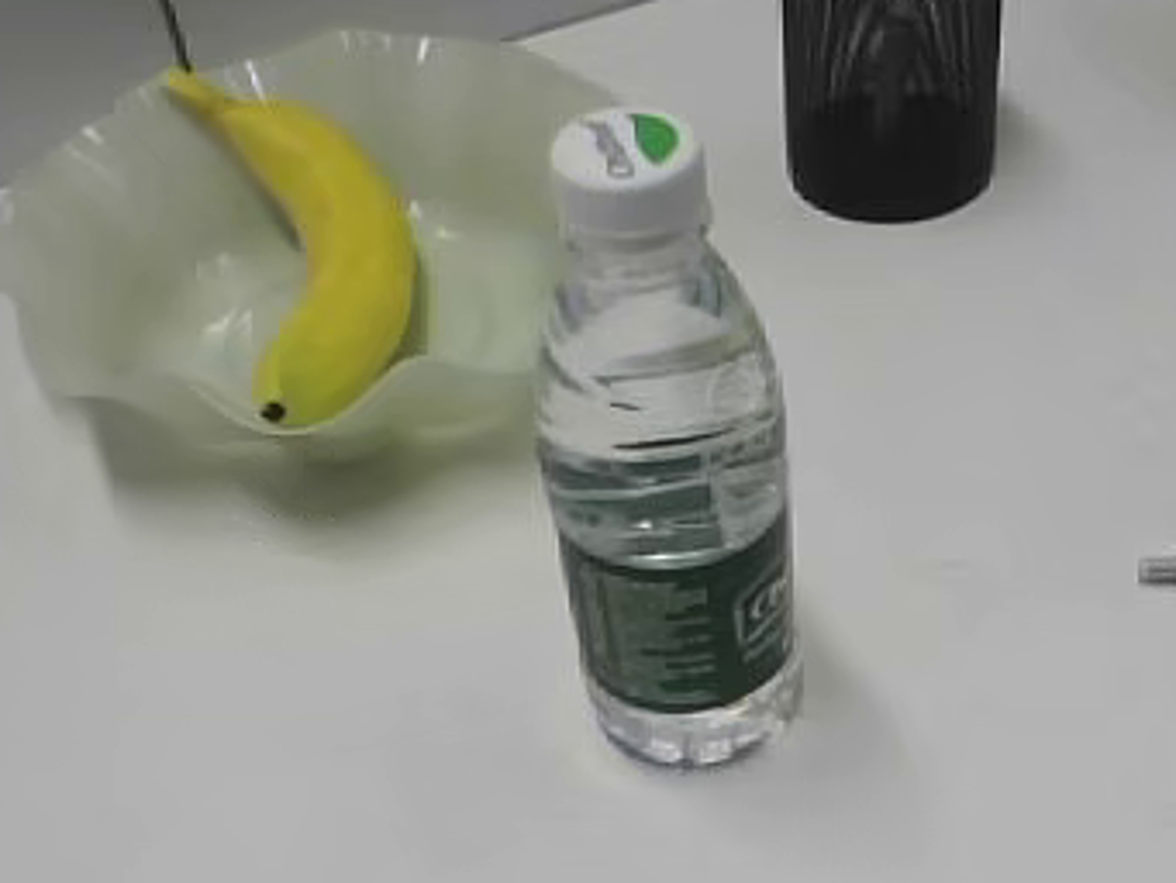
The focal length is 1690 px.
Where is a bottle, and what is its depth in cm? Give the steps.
Location: (656, 374)
Edges: (539, 444), (783, 430)
Span in pixels = √((783 − 539)² + (444 − 430)²) = 244 px
Physical span ≈ 5.6 cm
Depth = focal length × physical span ÷ span in pixels = 1690 × 5.6 ÷ 244 = 38.8 cm
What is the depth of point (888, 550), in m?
0.503
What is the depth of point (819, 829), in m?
0.436
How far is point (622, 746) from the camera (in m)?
0.452
